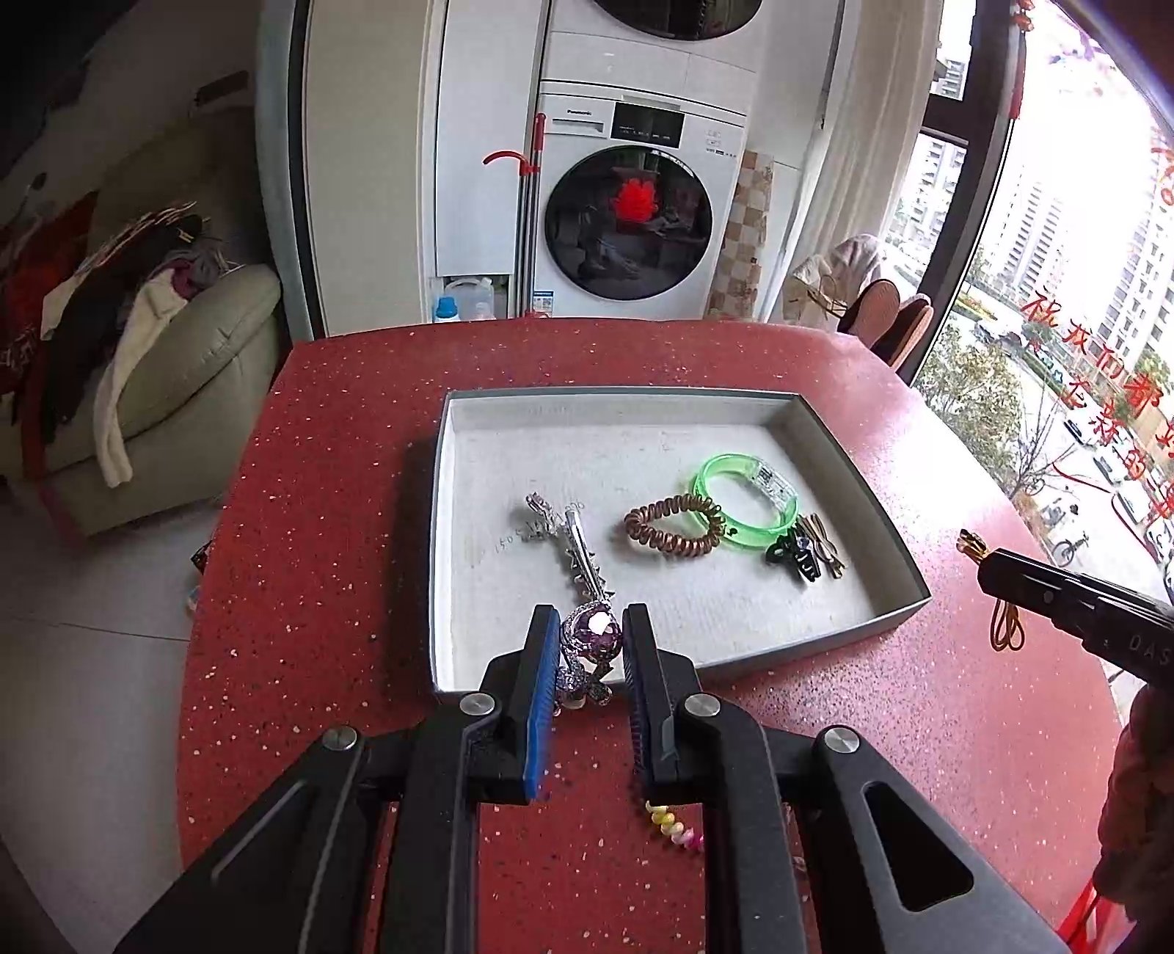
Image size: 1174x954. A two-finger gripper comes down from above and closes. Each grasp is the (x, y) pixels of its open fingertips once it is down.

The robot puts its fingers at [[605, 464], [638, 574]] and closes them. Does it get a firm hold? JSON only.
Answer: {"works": false, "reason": "slips"}

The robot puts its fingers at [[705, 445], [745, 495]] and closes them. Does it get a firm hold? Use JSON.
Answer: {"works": true}

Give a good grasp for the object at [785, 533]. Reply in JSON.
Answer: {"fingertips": [[699, 457], [747, 558]]}

